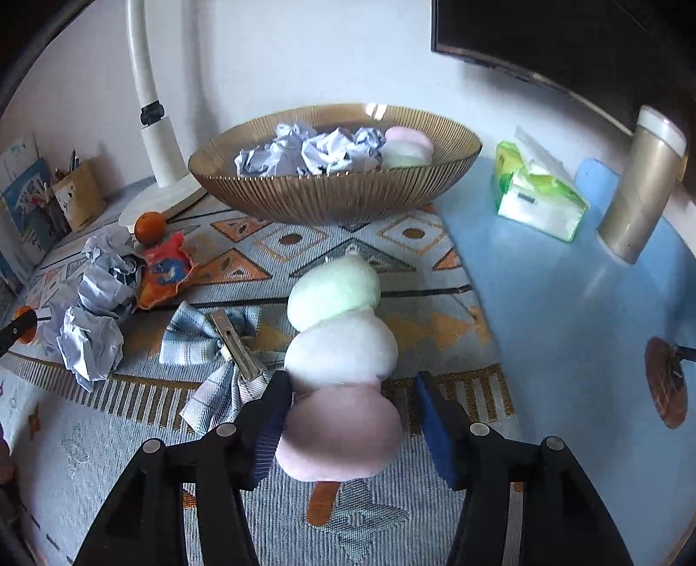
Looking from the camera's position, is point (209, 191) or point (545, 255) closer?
point (209, 191)

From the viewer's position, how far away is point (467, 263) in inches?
7.41

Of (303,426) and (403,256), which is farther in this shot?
(403,256)

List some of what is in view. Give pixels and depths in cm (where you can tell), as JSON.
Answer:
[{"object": "gold flask", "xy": [640, 187]}, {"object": "ribbed bowl", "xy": [335, 192], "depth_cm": 13.9}, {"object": "three-ball plush skewer", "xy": [339, 366], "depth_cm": 10.7}, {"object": "tissue pack", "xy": [540, 196], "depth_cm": 19.3}, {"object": "orange snack packet", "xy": [168, 270], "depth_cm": 16.0}, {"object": "checked cloth bow", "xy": [209, 335], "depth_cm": 14.2}]

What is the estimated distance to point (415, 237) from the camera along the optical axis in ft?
0.674

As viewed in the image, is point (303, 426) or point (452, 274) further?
point (452, 274)

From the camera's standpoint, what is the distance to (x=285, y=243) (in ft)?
0.670

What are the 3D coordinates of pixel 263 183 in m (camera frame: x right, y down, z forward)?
(-0.049, -0.069, 0.134)

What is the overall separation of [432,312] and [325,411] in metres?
0.094

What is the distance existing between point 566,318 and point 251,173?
0.874ft

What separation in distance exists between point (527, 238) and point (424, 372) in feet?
0.640

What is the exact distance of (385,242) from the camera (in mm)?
201

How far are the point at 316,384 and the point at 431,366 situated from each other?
0.210ft

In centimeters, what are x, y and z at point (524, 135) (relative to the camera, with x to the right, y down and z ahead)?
(21.1, -20.8, 22.6)

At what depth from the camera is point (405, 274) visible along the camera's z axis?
0.179 meters

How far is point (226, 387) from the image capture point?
123 mm

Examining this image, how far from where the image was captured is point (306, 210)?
0.155 meters

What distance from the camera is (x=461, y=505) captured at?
0.090 meters
